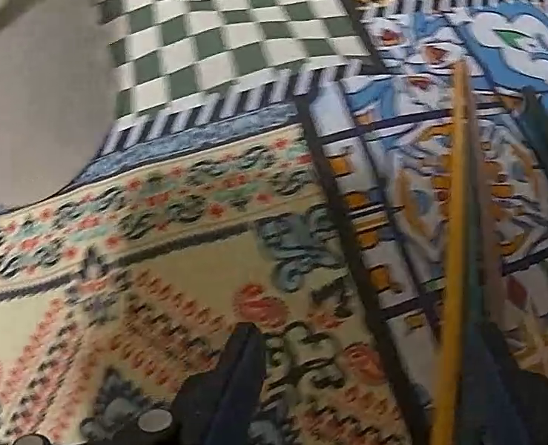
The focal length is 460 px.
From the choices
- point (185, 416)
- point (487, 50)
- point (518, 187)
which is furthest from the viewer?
point (487, 50)

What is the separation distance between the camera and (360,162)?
16.3 cm

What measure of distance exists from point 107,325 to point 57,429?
0.139 feet

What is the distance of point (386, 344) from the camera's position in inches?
5.48

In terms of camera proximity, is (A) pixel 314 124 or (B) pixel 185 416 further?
(A) pixel 314 124

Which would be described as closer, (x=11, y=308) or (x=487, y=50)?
(x=11, y=308)

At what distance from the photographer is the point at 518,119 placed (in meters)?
0.167

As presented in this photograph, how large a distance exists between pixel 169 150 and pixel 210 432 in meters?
0.117

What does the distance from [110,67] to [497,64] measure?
0.171 m

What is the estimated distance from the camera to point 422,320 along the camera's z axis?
5.56 inches

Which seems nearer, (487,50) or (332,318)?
(332,318)

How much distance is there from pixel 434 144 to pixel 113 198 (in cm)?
12.4

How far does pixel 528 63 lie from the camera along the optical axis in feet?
0.593

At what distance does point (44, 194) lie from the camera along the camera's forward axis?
165 millimetres

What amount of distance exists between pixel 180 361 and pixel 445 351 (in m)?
0.085

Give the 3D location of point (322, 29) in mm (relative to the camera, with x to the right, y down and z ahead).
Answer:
(19, -87, 193)

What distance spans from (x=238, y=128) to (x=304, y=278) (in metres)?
0.064

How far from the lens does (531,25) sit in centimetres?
19.2

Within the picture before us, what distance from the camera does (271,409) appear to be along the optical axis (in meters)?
0.133

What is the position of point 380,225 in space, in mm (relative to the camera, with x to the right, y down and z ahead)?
(37, 1, 155)

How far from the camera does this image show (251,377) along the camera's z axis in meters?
0.105

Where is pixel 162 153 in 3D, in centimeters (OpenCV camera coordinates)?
(-4.4, -2.6, 17.2)

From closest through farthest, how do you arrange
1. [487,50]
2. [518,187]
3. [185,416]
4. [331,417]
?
[185,416], [331,417], [518,187], [487,50]
